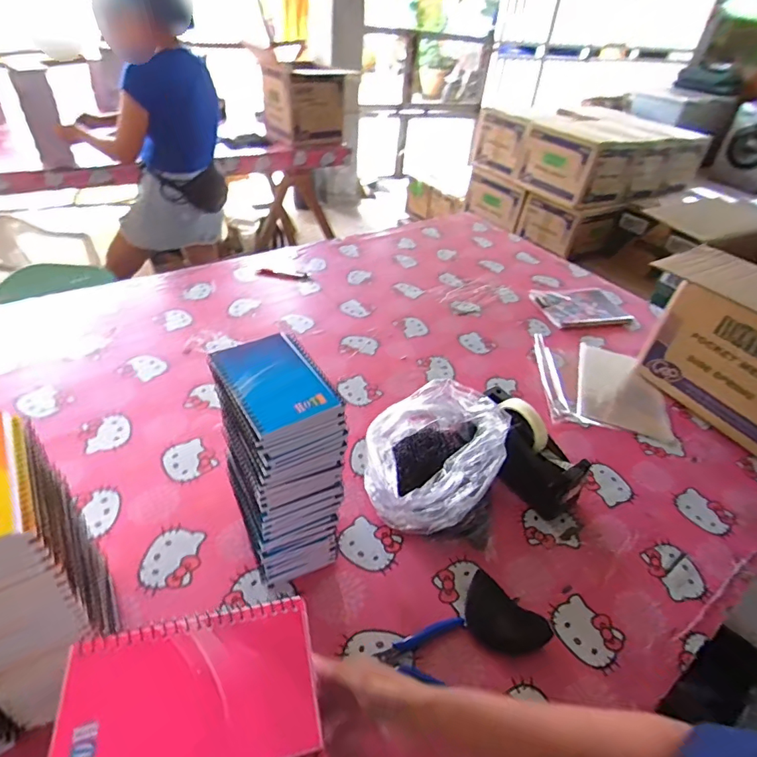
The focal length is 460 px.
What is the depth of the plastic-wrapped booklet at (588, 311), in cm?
120.7
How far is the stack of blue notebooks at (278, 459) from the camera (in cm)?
54.4
